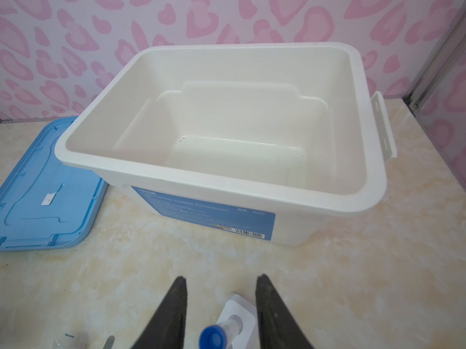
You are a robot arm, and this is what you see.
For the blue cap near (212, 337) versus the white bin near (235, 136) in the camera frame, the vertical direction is down.
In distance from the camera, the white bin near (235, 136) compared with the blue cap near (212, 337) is farther.
